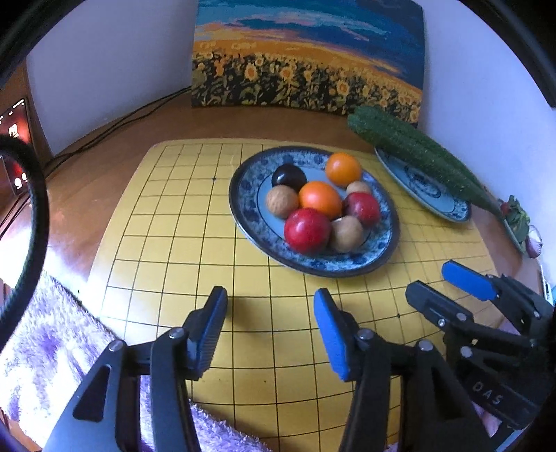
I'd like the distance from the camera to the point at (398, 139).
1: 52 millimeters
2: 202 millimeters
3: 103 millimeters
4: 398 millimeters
2
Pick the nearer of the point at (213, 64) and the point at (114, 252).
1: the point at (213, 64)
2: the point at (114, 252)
2
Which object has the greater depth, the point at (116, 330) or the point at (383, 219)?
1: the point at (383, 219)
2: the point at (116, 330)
1
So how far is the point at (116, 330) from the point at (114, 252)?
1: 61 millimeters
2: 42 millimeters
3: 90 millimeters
1
